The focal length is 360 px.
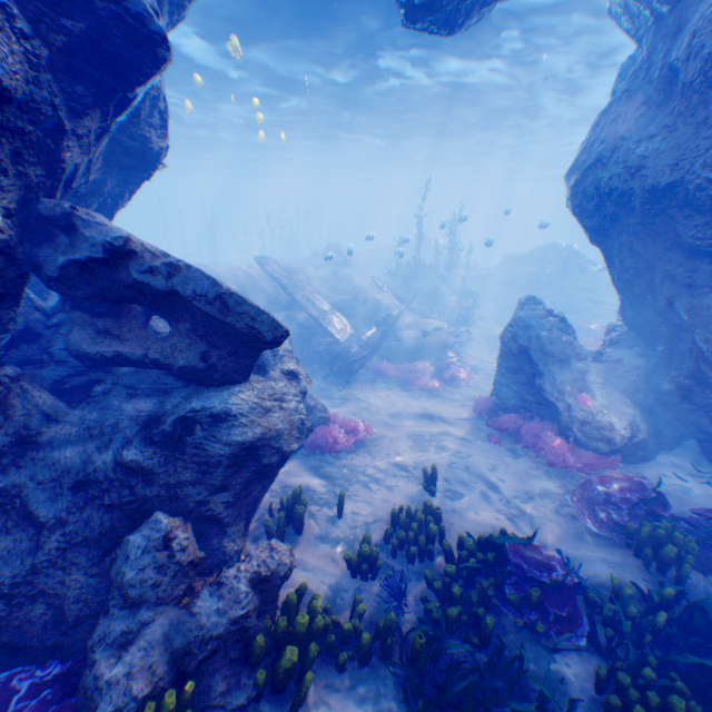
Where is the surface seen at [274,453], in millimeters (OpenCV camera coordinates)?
(-1274, 1517, 5547)

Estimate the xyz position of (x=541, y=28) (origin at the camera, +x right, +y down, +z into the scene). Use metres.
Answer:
(7.04, -12.45, 13.52)

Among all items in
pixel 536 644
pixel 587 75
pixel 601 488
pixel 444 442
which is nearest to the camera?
pixel 536 644

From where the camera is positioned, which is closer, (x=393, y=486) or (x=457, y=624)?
(x=457, y=624)

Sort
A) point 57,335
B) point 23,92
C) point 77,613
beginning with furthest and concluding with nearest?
point 57,335, point 77,613, point 23,92

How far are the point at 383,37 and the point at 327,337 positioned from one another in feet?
41.0

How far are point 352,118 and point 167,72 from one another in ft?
39.2

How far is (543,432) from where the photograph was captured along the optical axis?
926 centimetres

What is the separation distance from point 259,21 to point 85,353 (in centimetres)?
1534

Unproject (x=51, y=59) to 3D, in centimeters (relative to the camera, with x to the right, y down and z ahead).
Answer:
(-332, -323, 388)

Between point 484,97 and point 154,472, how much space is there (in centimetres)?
2514

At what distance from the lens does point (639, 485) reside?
22.5 feet

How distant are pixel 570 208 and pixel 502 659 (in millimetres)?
10828

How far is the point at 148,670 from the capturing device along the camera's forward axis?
3.51 metres

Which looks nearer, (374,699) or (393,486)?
(374,699)

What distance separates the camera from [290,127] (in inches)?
1112

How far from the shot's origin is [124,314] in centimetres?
541

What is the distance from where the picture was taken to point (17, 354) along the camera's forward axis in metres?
5.73

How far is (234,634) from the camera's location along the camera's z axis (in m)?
4.00

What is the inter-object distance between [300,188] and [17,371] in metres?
78.3

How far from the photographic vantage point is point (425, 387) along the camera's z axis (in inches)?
569

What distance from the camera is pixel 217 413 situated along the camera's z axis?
16.4ft

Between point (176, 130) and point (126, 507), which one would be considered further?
point (176, 130)
